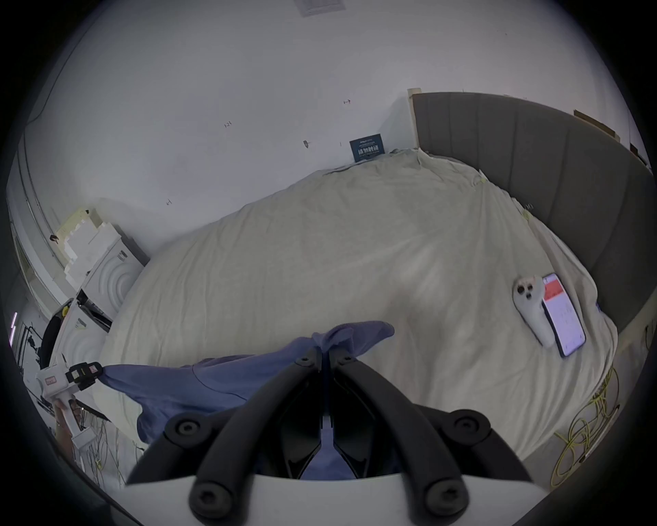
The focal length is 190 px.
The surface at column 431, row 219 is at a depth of 16.7 in.
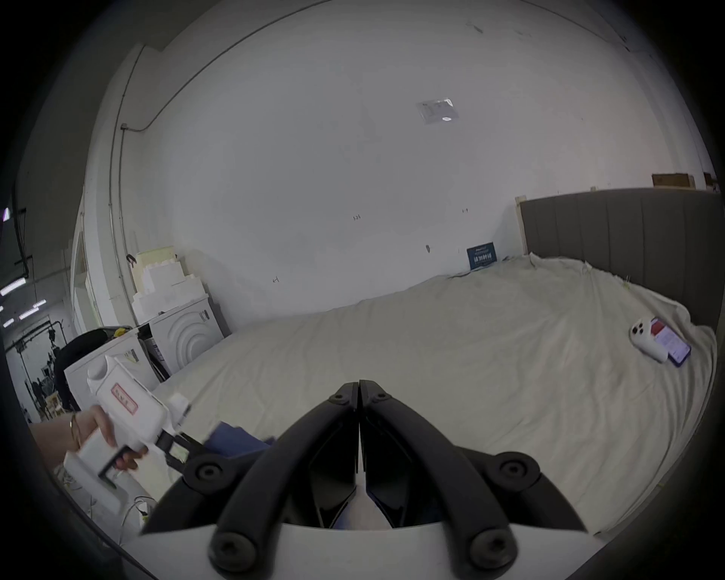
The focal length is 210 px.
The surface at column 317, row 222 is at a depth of 47.4 in.
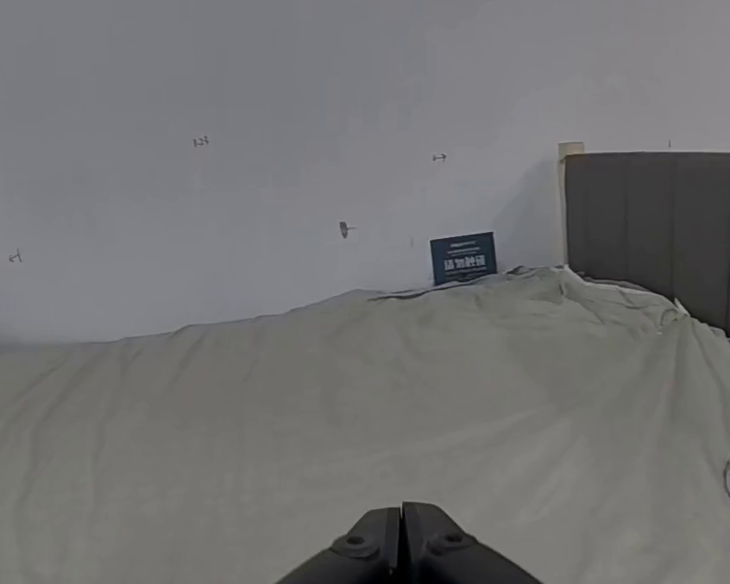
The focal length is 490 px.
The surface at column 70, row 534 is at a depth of 17.5 in.
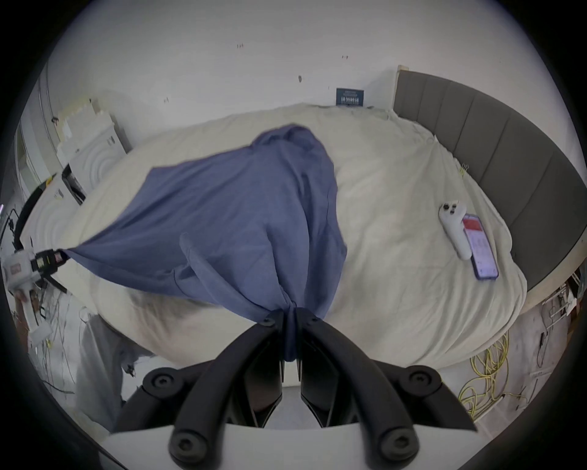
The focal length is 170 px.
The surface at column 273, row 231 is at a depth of 10.9 in.
